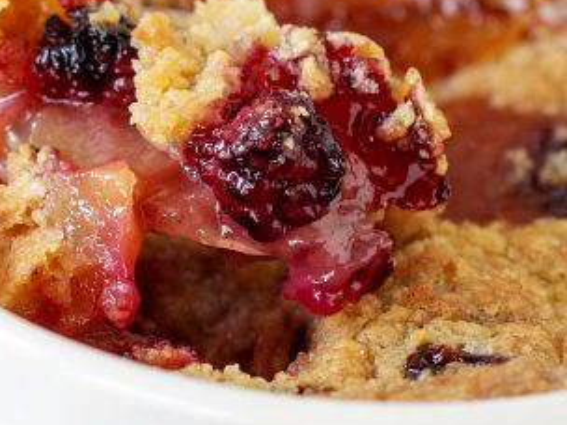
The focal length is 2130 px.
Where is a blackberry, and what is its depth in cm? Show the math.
Location: (269, 163)
Edges: (185, 148), (342, 176)
Size in the image = √((342 - 185)² + (176 - 148)²) = 159 px
Physical size ≈ 2.1 cm
Depth = focal length · physical size / size in the image = 2130 · 2.1 / 159 = 28.1 cm
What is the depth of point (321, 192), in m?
0.281
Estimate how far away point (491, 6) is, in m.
0.387
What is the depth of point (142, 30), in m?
0.302
